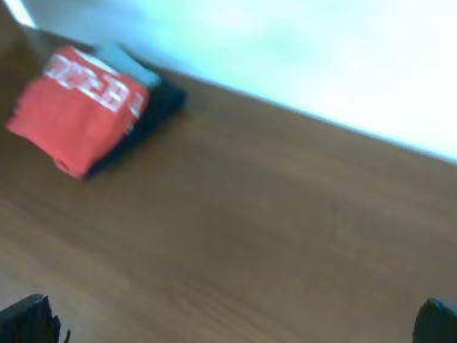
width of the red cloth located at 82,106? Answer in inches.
Roughly 7.7 in
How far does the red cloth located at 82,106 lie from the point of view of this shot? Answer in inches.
Roughly 27.6 in
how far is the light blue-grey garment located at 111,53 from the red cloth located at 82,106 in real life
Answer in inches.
Roughly 5.8 in
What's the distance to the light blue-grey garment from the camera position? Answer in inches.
Roughly 30.8 in
